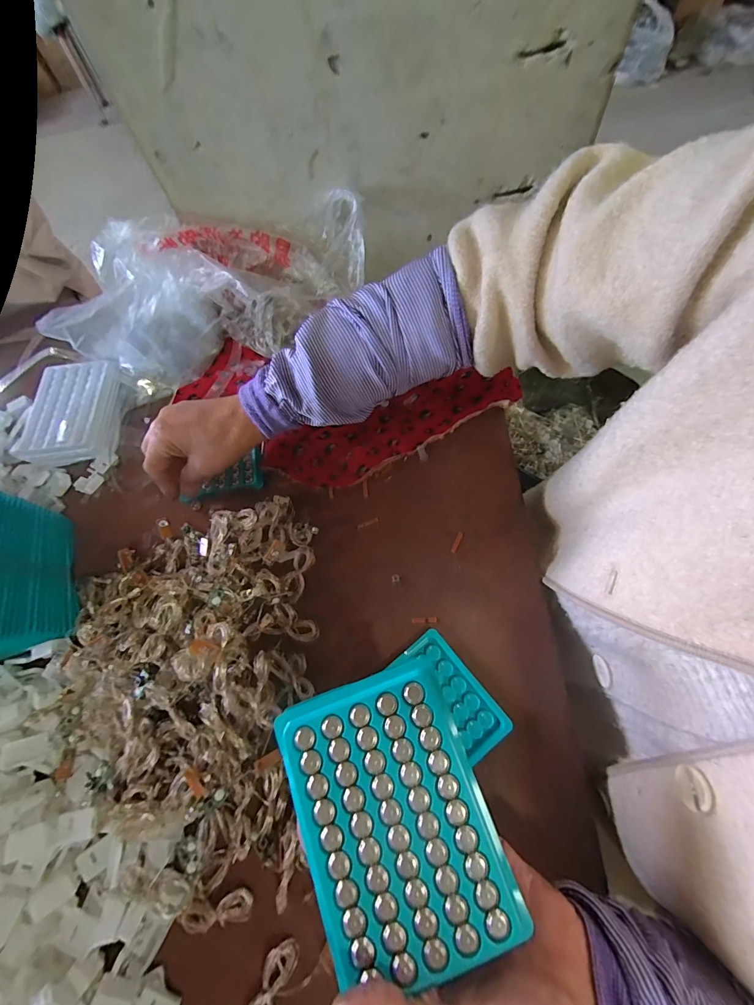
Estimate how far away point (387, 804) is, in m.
0.19
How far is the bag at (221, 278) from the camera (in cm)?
44.8
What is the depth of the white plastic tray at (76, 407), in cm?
45.9
